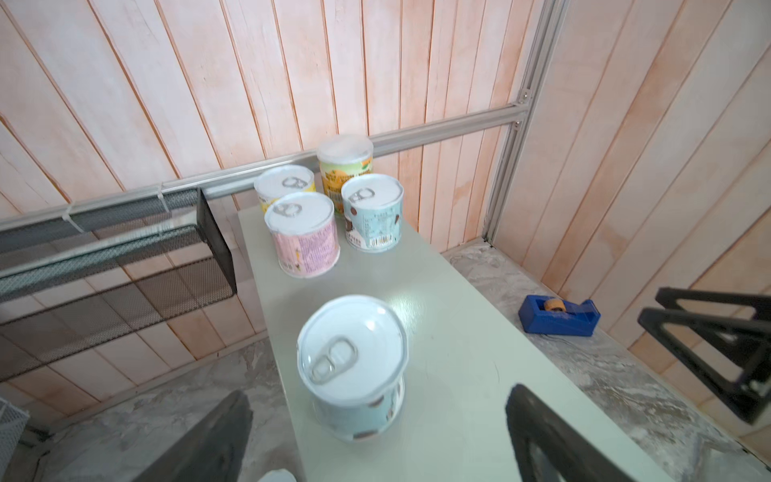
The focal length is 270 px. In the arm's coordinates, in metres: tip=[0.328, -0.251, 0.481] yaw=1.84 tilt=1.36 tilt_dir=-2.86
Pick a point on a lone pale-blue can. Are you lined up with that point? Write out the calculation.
Lone pale-blue can: pixel (352, 366)
Where the gripper would land if lowered straight down: below the picture
Gap right in the picture ~ -0.017 m
Gap up in the picture ~ 0.050 m
Picture right, in the arm's axes = (cos(yaw), sin(yaw)) = (cos(1.84), sin(1.84)) = (-0.266, 0.964)
Picture up, in the arm's axes = (-sin(yaw), cos(yaw)) = (-0.964, -0.266)
Move = gap right * picture right + gap up * picture up = -0.017 * (-0.266, 0.964) + 0.050 * (-0.964, -0.266) = (-0.044, -0.030) m
New position = tip + move = (0.328, -0.251) + (-0.044, -0.030) = (0.284, -0.281) m
Length of the move = sqrt((-0.044)**2 + (-0.030)**2) = 0.053 m
Lined up (within 0.02 m)? 0.053 >= 0.02, so no
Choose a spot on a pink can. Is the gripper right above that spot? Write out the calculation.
Pink can: pixel (304, 238)
Where the gripper would land if lowered straight down: below the picture
Gap right in the picture ~ -0.076 m
Gap up in the picture ~ 0.184 m
Picture right, in the arm's axes = (cos(yaw), sin(yaw)) = (cos(1.84), sin(1.84)) = (-0.266, 0.964)
Picture up, in the arm's axes = (-sin(yaw), cos(yaw)) = (-0.964, -0.266)
Move = gap right * picture right + gap up * picture up = -0.076 * (-0.266, 0.964) + 0.184 * (-0.964, -0.266) = (-0.157, -0.122) m
New position = tip + move = (0.328, -0.251) + (-0.157, -0.122) = (0.171, -0.373) m
Length of the move = sqrt((-0.157)**2 + (-0.122)**2) = 0.199 m
Lined up (within 0.02 m)? 0.199 >= 0.02, so no
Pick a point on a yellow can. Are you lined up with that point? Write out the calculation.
Yellow can: pixel (283, 184)
Where the gripper would land if lowered straight down: below the picture
Gap right in the picture ~ -0.119 m
Gap up in the picture ~ 0.277 m
Picture right, in the arm's axes = (cos(yaw), sin(yaw)) = (cos(1.84), sin(1.84)) = (-0.266, 0.964)
Picture up, in the arm's axes = (-sin(yaw), cos(yaw)) = (-0.964, -0.266)
Move = gap right * picture right + gap up * picture up = -0.119 * (-0.266, 0.964) + 0.277 * (-0.964, -0.266) = (-0.235, -0.188) m
New position = tip + move = (0.328, -0.251) + (-0.235, -0.188) = (0.093, -0.439) m
Length of the move = sqrt((-0.235)**2 + (-0.188)**2) = 0.301 m
Lined up (within 0.02 m)? 0.301 >= 0.02, so no
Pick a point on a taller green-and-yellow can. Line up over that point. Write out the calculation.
Taller green-and-yellow can: pixel (344, 163)
Where the gripper would land if lowered straight down: below the picture
Gap right in the picture ~ -0.040 m
Gap up in the picture ~ 0.288 m
Picture right, in the arm's axes = (cos(yaw), sin(yaw)) = (cos(1.84), sin(1.84)) = (-0.266, 0.964)
Picture up, in the arm's axes = (-sin(yaw), cos(yaw)) = (-0.964, -0.266)
Move = gap right * picture right + gap up * picture up = -0.040 * (-0.266, 0.964) + 0.288 * (-0.964, -0.266) = (-0.267, -0.115) m
New position = tip + move = (0.328, -0.251) + (-0.267, -0.115) = (0.061, -0.366) m
Length of the move = sqrt((-0.267)**2 + (-0.115)**2) = 0.291 m
Lined up before moving (within 0.02 m)? 0.291 >= 0.02, so no
